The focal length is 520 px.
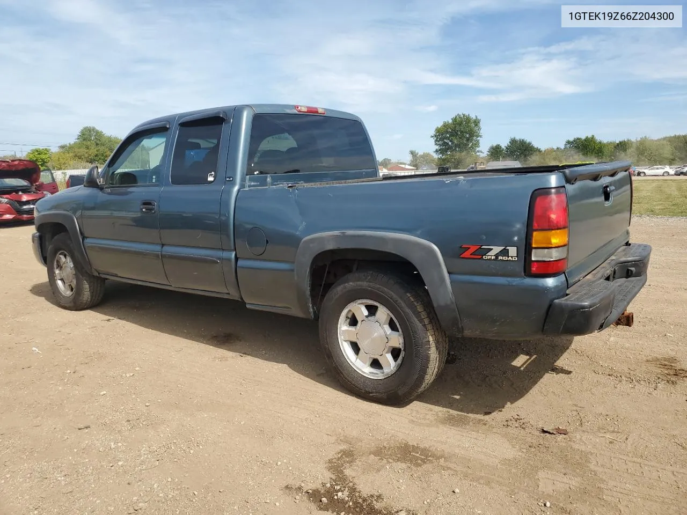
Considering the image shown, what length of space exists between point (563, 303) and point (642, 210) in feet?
45.0

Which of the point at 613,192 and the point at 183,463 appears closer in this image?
the point at 183,463

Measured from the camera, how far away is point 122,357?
438 centimetres

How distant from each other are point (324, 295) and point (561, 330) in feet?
5.58

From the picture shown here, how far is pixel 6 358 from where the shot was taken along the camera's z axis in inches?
174

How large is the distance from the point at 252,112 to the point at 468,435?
2855mm

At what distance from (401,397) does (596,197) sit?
1.73 meters

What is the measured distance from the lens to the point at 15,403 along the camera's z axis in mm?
3576

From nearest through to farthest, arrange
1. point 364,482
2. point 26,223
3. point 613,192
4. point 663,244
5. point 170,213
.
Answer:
point 364,482 → point 613,192 → point 170,213 → point 663,244 → point 26,223

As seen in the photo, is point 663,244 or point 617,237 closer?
point 617,237

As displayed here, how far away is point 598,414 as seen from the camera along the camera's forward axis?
3.18 m

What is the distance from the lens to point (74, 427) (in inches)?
127

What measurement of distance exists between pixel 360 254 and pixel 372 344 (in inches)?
23.3

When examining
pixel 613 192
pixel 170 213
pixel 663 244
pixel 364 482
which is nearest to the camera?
pixel 364 482

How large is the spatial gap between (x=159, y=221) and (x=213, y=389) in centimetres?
159

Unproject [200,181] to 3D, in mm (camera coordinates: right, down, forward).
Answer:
(-1162, -617, 4238)

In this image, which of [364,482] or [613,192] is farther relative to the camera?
[613,192]

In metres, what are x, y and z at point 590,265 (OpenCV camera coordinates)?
(1.55, 0.05, 3.27)

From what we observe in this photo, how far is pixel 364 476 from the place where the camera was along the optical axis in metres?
2.66

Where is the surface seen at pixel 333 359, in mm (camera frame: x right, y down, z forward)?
(-71, 696, 3549)

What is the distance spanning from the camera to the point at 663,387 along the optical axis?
3.46m

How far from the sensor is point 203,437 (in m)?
3.07

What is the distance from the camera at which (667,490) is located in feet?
8.05
